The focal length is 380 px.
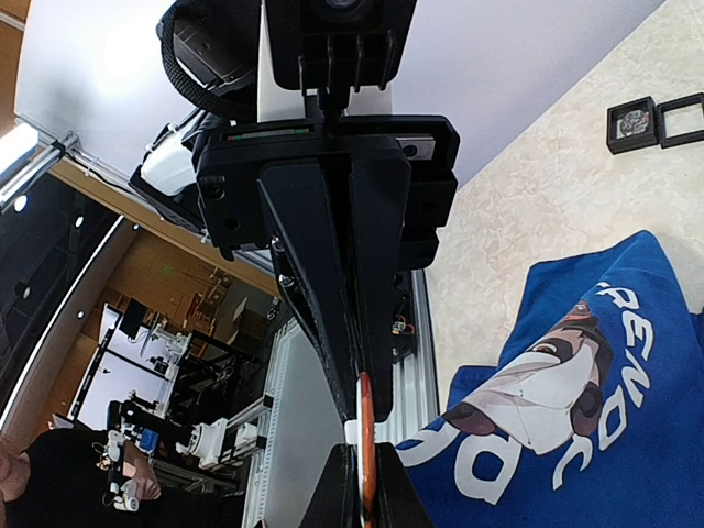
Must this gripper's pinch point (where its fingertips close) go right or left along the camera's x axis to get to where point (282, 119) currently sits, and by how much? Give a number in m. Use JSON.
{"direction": "left", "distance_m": 0.029}

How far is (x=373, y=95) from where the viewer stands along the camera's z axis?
14.0cm

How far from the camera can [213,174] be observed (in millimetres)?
113

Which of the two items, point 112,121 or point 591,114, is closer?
point 591,114

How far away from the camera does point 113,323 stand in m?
3.038

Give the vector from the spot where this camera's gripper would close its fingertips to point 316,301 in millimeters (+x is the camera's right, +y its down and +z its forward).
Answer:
(-12, -43, 6)

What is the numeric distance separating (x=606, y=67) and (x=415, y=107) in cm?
33.6

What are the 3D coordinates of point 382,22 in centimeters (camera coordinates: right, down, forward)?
(0.6, -5.6, 7.4)

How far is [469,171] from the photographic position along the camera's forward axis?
2.228ft

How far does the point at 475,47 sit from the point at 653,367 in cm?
54.4

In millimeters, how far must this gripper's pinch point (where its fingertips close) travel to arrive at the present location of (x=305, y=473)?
607

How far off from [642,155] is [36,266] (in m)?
5.218

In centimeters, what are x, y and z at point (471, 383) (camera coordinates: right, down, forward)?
(12.7, 13.0, 38.2)

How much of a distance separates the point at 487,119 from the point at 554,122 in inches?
5.12

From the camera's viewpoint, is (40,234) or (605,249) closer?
(605,249)

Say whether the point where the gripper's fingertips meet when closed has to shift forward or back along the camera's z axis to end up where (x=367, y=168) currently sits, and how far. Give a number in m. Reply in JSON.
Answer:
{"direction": "forward", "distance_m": 0.022}

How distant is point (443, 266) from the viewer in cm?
58.7

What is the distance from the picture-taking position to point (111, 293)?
4.535m

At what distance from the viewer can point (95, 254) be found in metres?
4.114

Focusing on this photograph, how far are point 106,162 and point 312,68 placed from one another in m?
0.779

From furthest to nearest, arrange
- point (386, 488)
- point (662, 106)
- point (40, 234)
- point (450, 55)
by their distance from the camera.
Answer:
point (40, 234)
point (450, 55)
point (662, 106)
point (386, 488)

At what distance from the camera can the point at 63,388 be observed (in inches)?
137.25

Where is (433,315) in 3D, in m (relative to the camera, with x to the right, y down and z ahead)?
(0.118, 0.075, 0.549)

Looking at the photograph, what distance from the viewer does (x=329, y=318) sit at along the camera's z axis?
9.9cm

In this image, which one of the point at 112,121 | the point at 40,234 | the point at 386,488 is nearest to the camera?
the point at 386,488

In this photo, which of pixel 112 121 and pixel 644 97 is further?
pixel 112 121

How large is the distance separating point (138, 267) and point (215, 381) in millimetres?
2546
